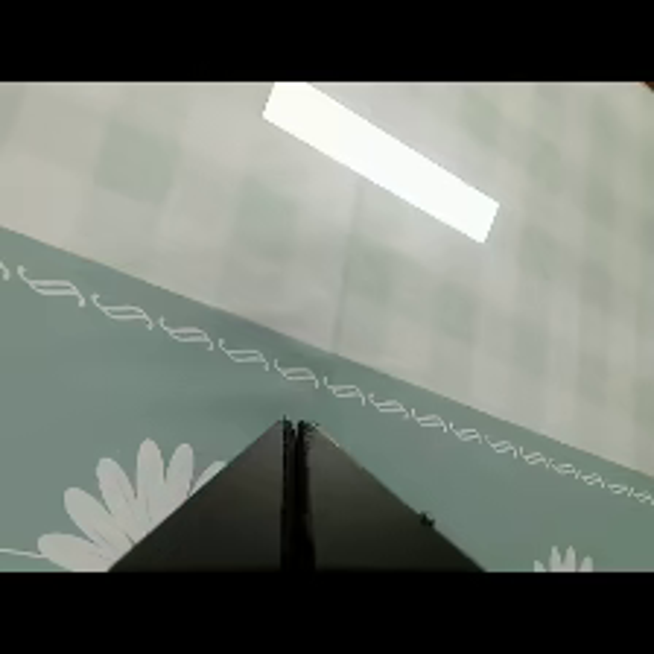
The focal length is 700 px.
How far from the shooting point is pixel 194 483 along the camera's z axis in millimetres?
342

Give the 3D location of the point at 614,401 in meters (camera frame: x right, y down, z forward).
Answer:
(0.253, 0.052, 0.573)

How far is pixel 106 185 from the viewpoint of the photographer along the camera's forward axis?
13.45 inches

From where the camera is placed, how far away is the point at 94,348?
325mm

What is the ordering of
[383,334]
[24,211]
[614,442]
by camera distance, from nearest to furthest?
[24,211] → [383,334] → [614,442]

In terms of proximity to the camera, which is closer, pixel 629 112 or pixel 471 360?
pixel 471 360

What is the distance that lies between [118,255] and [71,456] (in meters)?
0.10

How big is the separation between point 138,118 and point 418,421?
0.24m

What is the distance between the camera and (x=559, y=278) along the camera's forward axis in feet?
1.82

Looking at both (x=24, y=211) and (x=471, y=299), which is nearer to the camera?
(x=24, y=211)

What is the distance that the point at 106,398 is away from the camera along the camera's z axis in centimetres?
32.4

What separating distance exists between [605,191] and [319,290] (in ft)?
1.13

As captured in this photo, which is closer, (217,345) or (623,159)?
(217,345)

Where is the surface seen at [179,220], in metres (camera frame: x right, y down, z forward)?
(-0.065, -0.061, 0.362)

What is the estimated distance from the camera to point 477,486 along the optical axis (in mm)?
461

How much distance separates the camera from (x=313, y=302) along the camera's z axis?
40.6cm

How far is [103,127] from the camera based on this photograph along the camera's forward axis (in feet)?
1.13

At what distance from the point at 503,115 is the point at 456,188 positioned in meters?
0.09

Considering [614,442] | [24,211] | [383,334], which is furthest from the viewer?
[614,442]

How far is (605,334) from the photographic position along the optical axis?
58.1 cm

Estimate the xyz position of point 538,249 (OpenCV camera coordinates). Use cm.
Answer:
(18.1, -6.9, 54.4)

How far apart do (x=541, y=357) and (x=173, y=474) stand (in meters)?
0.31

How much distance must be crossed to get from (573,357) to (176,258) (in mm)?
340
